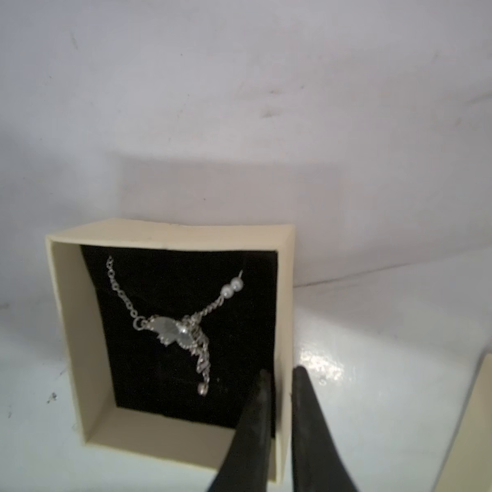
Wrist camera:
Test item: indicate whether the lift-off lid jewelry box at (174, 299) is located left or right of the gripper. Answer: left
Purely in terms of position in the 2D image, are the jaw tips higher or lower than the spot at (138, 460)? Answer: higher
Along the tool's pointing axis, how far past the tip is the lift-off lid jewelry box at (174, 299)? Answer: 29 mm
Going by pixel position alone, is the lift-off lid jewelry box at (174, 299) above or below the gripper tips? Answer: above
